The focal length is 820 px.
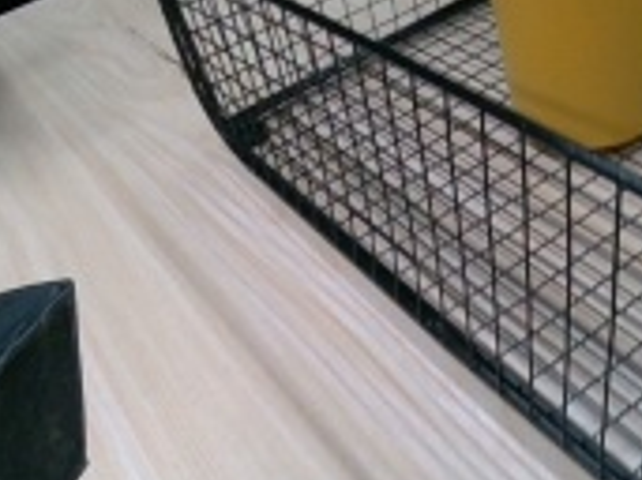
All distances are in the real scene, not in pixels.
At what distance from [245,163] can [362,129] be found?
55 millimetres

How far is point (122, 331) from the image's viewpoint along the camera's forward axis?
30.3 cm

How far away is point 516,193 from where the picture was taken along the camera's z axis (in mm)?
310

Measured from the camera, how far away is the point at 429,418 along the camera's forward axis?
0.245 meters

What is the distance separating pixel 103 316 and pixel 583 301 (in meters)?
0.176

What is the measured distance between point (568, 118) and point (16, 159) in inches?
10.66

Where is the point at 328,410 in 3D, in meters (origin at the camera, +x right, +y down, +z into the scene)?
(0.003, 0.054, 0.256)

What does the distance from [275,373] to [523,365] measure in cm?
8.1

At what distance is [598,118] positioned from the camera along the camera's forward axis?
11.75 inches

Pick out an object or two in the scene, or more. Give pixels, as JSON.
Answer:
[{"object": "basket wall", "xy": [403, 181]}]

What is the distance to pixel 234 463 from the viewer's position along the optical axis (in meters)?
0.248

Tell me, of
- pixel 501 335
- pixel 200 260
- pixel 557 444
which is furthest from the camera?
pixel 200 260

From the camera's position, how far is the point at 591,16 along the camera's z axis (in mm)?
264

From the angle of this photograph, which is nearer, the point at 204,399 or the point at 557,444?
the point at 557,444

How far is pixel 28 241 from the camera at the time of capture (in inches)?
14.18

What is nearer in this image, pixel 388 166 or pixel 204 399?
pixel 204 399

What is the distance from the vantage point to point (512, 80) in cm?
31.0

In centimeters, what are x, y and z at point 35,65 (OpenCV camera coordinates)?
(-17.0, -10.4, 49.7)
